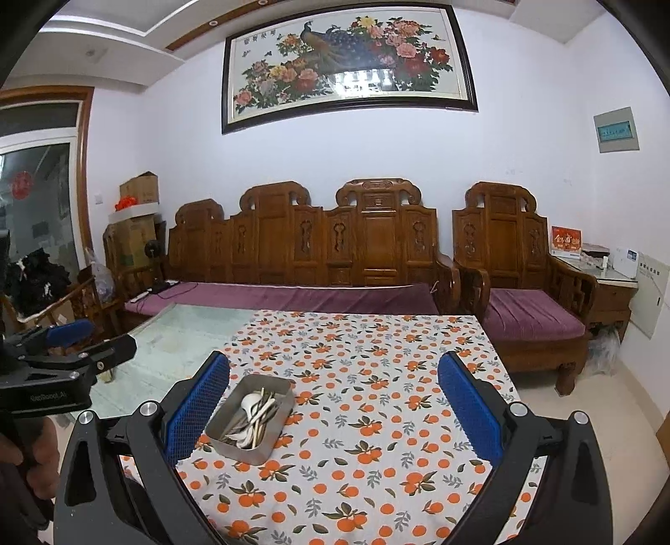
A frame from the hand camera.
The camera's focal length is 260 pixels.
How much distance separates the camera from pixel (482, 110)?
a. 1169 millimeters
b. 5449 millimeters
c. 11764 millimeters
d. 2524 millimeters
a.
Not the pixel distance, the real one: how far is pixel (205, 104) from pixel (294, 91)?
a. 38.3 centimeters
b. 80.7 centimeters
b.
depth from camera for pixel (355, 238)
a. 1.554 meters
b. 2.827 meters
a.
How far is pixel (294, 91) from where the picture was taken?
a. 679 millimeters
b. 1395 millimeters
b.
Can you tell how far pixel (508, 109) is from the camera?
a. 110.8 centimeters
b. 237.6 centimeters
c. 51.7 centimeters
a.
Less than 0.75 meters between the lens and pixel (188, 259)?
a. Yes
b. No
b.
